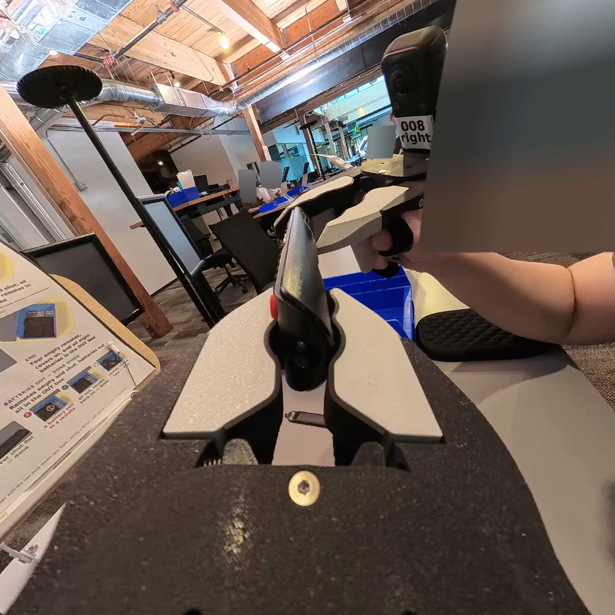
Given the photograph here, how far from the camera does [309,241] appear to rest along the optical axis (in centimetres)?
14.6

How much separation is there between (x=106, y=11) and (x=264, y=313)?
3346 millimetres

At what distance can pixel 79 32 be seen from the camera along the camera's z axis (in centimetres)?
208.3

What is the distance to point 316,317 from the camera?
0.088 m

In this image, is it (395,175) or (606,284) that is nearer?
(395,175)

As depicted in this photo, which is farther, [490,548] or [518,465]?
[518,465]

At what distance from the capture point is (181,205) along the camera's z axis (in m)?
2.155

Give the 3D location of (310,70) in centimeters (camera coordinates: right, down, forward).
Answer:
(5.7, -443.7, 482.6)

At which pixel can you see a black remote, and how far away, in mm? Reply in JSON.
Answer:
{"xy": [299, 266], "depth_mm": 108}

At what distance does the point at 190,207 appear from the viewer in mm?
2316

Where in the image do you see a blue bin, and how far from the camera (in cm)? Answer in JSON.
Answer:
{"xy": [373, 299], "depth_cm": 60.9}

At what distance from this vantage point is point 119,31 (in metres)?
3.138

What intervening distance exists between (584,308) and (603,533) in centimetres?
23.6

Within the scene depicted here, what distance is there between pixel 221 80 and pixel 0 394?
653.1cm

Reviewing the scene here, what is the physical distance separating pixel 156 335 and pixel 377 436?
3.409 m

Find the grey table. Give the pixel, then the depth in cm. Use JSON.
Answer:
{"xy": [515, 409], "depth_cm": 32.4}

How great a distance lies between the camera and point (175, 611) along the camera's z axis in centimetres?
3.6

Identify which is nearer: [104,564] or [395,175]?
[104,564]

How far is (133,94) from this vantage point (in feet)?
11.424

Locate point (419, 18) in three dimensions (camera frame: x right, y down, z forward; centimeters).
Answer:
(188.6, -485.6, 433.4)
